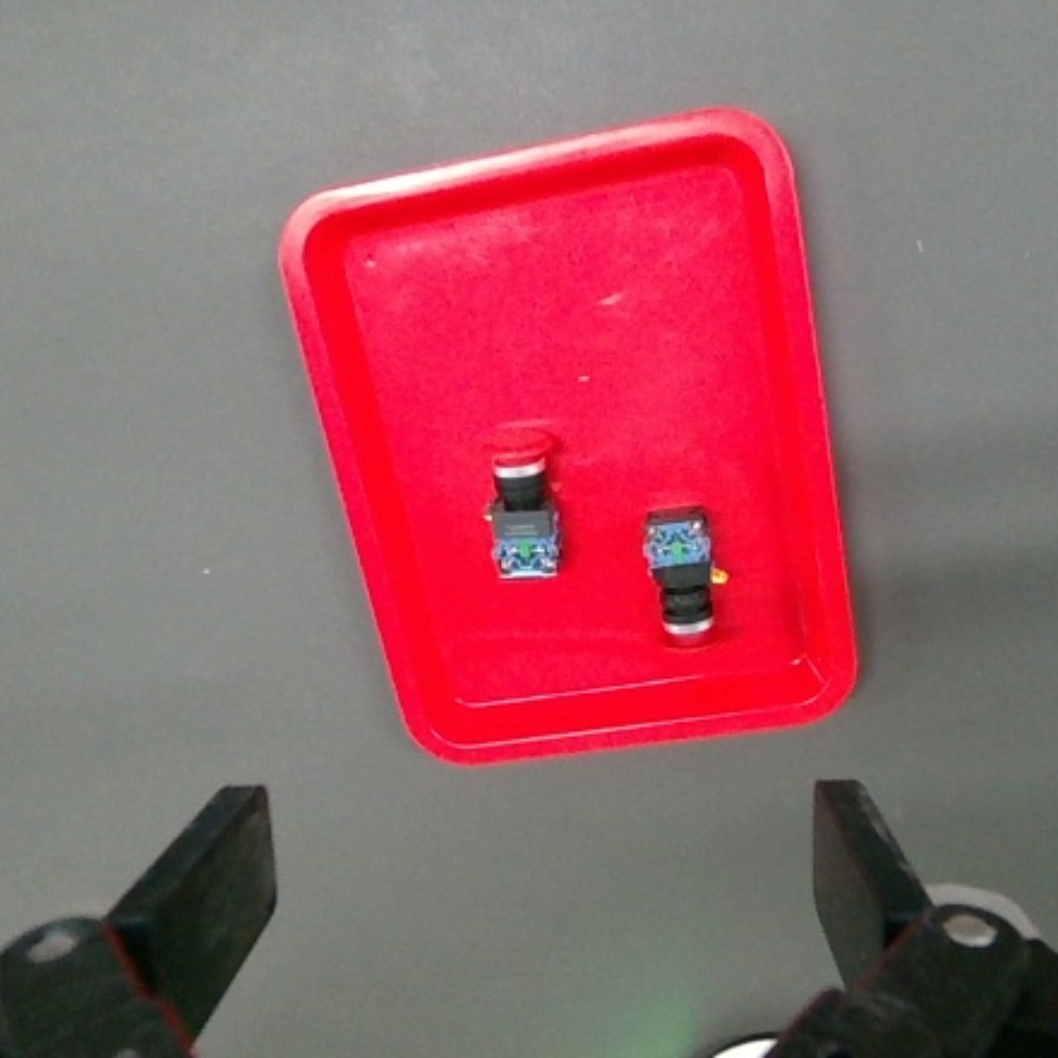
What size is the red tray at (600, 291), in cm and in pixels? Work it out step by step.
Real span ≈ 33.0 cm
Opposite edges: (522, 149), (641, 742)
Apparent span = √((641 - 522)² + (742 - 149)²) = 605 px
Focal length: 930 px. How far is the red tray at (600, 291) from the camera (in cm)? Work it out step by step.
Distance = focal length · real span / apparent span = 930 · 33.0 / 605 = 50.7 cm
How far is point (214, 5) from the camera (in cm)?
47.2
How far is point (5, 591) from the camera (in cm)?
57.2
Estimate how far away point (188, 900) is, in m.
0.121
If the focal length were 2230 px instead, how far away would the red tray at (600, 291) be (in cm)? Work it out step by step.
Distance = focal length · real span / apparent span = 2230 · 33.0 / 605 = 121.6 cm
